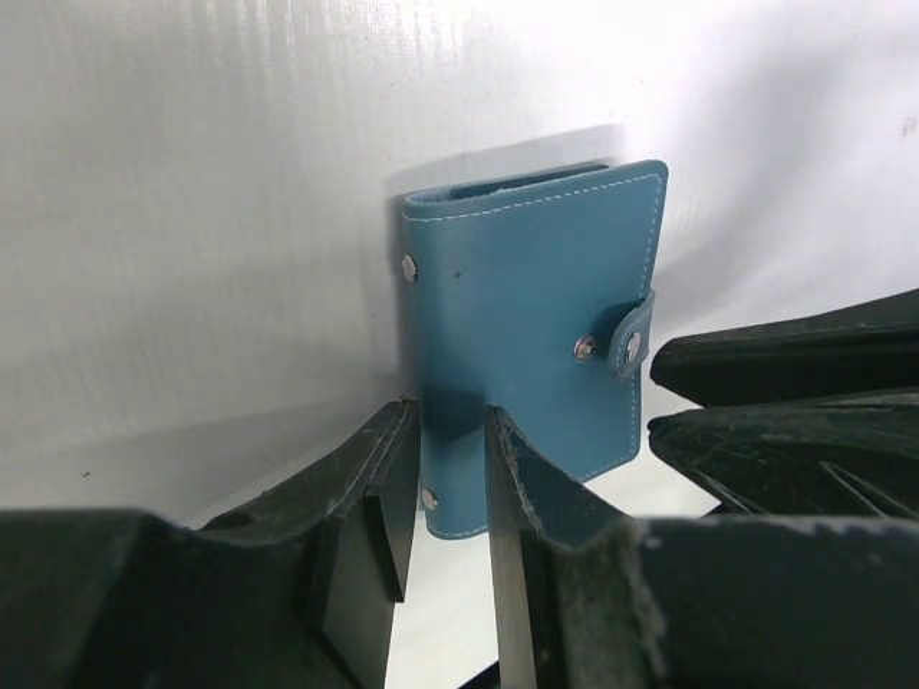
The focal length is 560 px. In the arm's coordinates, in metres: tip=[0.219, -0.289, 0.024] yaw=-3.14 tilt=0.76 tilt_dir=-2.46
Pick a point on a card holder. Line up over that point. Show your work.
Card holder: at (527, 269)
Spot straight below the gripper: (445, 408)
Gap right in the image ≈ 0.023 m
Gap up in the image ≈ 0.035 m
Image right, in the arm's axes = (cos(yaw), sin(yaw)) = (cos(-3.14), sin(-3.14)) = (-1.000, -0.002)
Image up, in the arm's axes = (-sin(yaw), cos(yaw)) = (0.002, -1.000)
Move = gap right · image right + gap up · image up = 0.023 · (-1.000, -0.002) + 0.035 · (0.002, -1.000) = (-0.023, -0.035) m
Goal = tip + move = (0.219, -0.289) + (-0.023, -0.035) = (0.196, -0.324) m
Length of the move = √((-0.023)² + (-0.035)²) = 0.042 m
Lined up before moving (within 0.02 m)? 0.042 ≥ 0.02, so no
